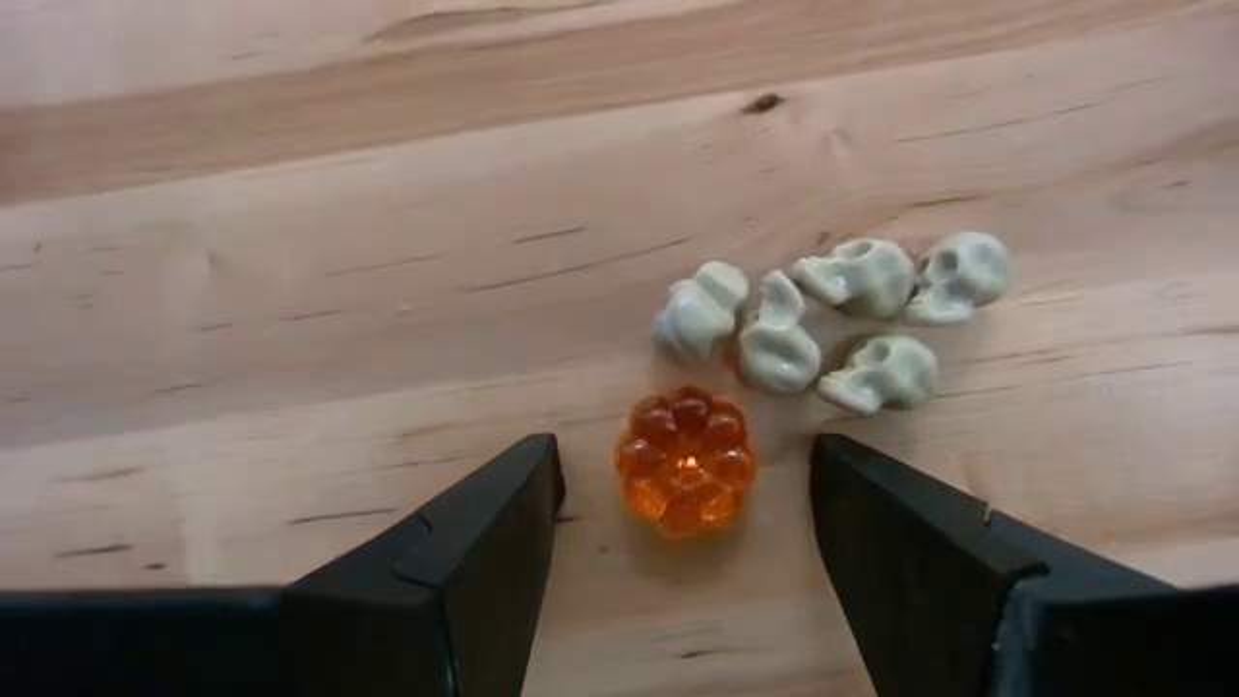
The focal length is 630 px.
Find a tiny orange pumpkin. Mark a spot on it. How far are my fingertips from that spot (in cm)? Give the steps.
Where the fingertips would meet: pixel (692, 454), depth: about 10.9 cm
Tiny orange pumpkin: pixel (682, 461), depth: about 9.9 cm
Forward = object depth - fingertip depth = 9.9 - 10.9 = -1.0 cm
Right of the fingertips: about -0.3 cm
Down from the fingertips: about 0.0 cm
Straight-line distance = sqrt(forward^2 + right^2 + down^2) = sqrt((-1.0)^2 + (-0.3)^2 + 0.0^2) = 1.0 cm
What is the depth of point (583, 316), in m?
0.107
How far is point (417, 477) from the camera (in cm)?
10.8
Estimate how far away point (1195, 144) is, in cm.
10.3
